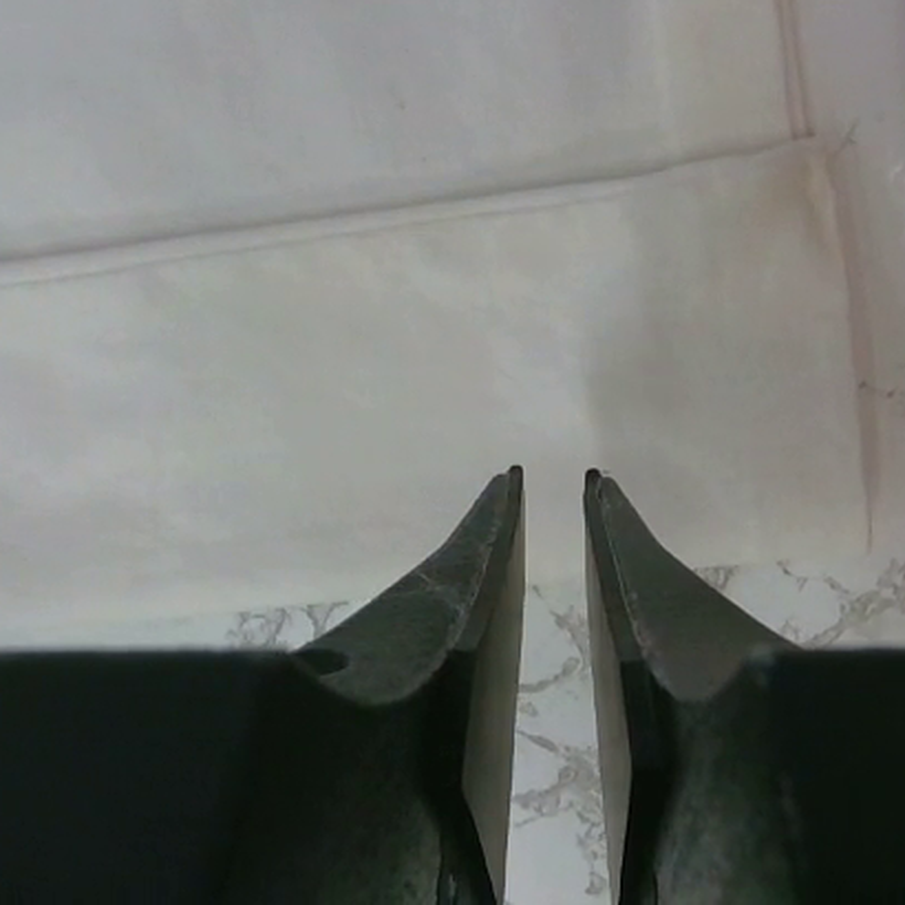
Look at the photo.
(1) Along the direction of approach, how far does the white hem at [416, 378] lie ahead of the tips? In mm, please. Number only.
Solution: 46
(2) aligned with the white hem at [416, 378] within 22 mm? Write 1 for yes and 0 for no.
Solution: 0
